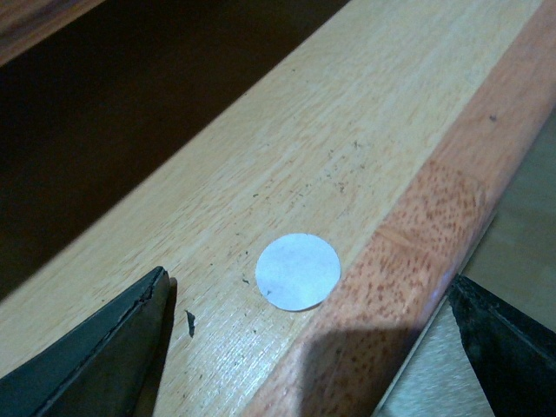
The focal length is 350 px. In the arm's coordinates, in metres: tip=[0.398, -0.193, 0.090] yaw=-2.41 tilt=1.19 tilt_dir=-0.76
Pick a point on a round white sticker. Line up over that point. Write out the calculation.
Round white sticker: at (297, 272)
Where the gripper would land: (307, 286)
Offset right in the image ~ -0.002 m
Offset up in the image ~ 0.003 m
Image right, in the arm's axes = (cos(yaw), sin(yaw)) = (cos(-2.41), sin(-2.41)) = (-0.744, -0.668)
Image up, in the arm's axes = (-sin(yaw), cos(yaw)) = (0.668, -0.744)
Move = offset right * image right + offset up * image up = -0.002 * (-0.744, -0.668) + 0.003 * (0.668, -0.744) = (0.003, -0.001) m
Goal = tip + move = (0.398, -0.193) + (0.003, -0.001) = (0.401, -0.194) m
Distance to move = sqrt(0.003**2 + (-0.001)**2) = 0.003 m
Lined up before the move (within 0.02 m)? 0.003 < 0.02, so yes
